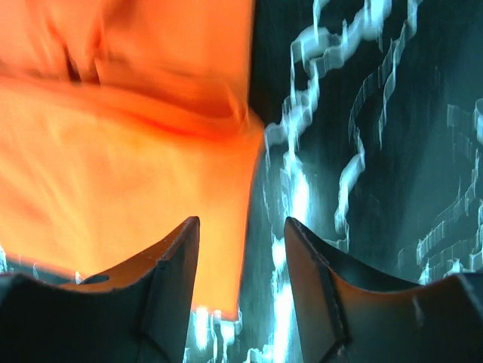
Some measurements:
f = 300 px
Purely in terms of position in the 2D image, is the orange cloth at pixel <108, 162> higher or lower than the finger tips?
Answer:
Higher
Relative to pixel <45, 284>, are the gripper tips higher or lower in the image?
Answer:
Higher
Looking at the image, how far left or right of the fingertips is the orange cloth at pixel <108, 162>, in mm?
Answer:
Left 90 millimeters
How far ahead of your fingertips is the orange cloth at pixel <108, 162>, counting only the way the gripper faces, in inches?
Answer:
2.3 inches
